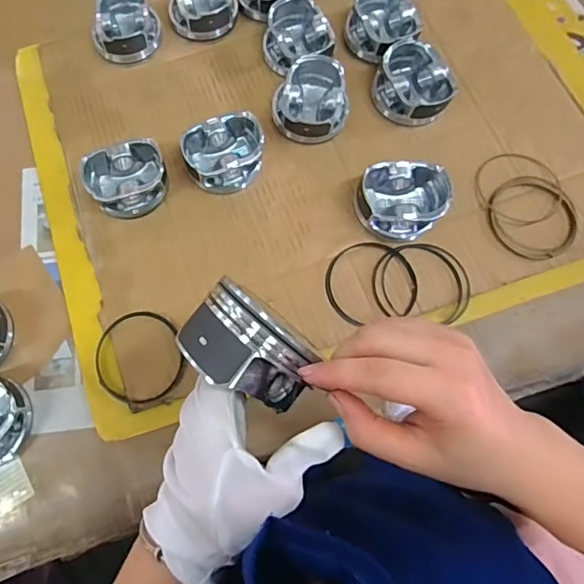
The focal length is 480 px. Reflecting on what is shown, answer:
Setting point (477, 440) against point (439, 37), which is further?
point (439, 37)

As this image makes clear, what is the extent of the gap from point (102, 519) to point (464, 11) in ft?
2.272

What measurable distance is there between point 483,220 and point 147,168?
0.368m

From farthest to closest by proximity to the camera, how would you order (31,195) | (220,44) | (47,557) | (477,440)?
(220,44), (31,195), (47,557), (477,440)

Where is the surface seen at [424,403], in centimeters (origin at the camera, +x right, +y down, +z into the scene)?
(5.8, 4.9, 24.5)

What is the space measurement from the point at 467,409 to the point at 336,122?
373 mm

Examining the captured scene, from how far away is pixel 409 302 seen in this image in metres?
0.516

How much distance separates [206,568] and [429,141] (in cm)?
47.3

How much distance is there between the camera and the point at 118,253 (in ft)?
1.622

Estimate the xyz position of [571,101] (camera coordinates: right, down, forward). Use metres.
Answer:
(0.312, -0.223, 0.587)

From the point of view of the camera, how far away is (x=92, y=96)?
1.730ft

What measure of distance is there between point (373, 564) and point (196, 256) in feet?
1.155

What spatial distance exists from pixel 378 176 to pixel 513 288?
176 millimetres

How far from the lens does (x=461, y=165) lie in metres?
0.558

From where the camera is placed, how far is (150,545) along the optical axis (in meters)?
0.278

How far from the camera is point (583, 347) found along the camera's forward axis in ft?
1.783

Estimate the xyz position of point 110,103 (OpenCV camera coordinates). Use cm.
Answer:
(-21.8, -22.8, 52.8)

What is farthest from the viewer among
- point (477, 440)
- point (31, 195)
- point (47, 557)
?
point (31, 195)

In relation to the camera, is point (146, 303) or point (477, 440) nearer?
point (477, 440)

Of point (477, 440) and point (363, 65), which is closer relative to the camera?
point (477, 440)

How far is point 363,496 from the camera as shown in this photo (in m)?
0.301

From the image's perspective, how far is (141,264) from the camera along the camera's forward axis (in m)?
0.497

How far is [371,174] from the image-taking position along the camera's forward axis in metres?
0.522
